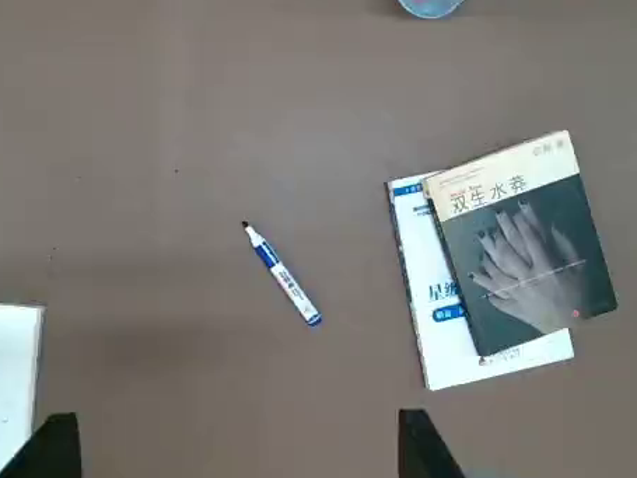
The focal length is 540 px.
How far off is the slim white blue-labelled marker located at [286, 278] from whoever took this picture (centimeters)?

58.6

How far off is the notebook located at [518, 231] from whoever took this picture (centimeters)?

58.6

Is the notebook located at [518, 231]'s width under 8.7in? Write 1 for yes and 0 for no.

1

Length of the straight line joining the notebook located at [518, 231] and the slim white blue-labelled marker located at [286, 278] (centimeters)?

25.7

